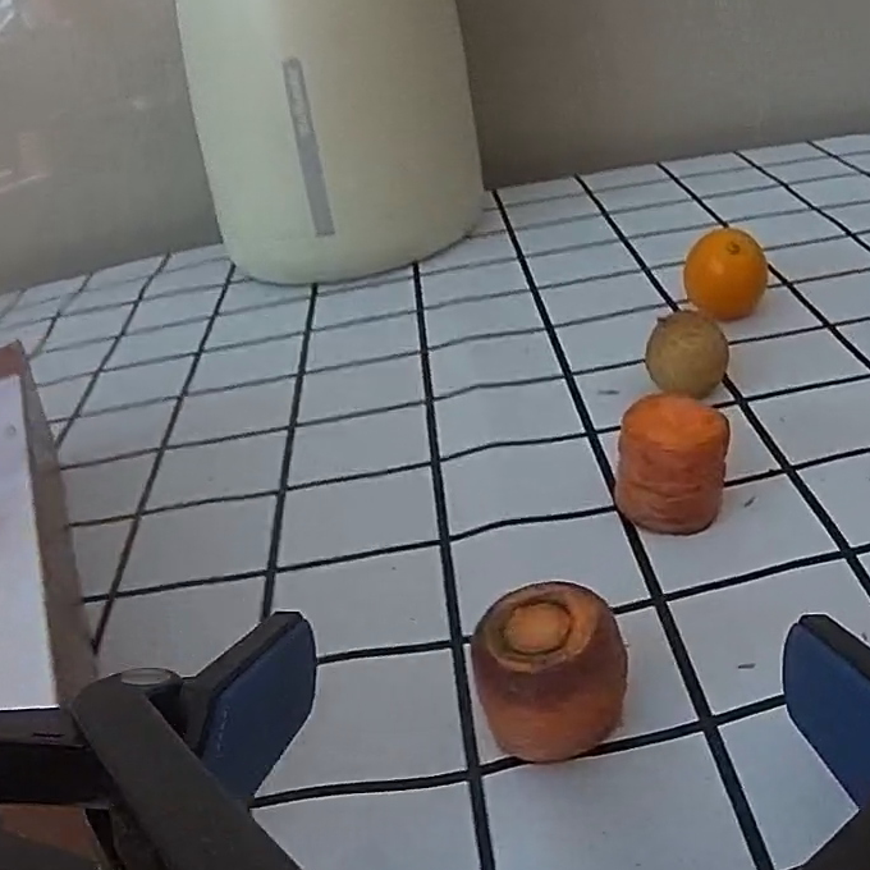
Were the wrist camera rolled upside down about its lens axis, would the carrot chunk show up to the right or left of the small brownish fruit at (x=687, y=351)?
right
If y increases upward from the bottom of the image, is the y of the carrot chunk minus the y of the small brownish fruit at (x=687, y=351) negative or positive?
negative
If the carrot chunk and the cream thermos jug traded places in a tray, with the cream thermos jug moving to where the carrot chunk is, which way in the image would the cream thermos jug move, right or left?
right
Which of the carrot chunk or the small brownish fruit at (x=687, y=351) could a straight wire from the camera reach only using the longer length?
the small brownish fruit
A helper must lay a rope straight from the camera to one object. Which requires the shortest rope, the carrot chunk or the cream thermos jug?
the carrot chunk
To tow the cream thermos jug over to the small brownish fruit at (x=687, y=351), which way should the robot drag it, right or left?
right
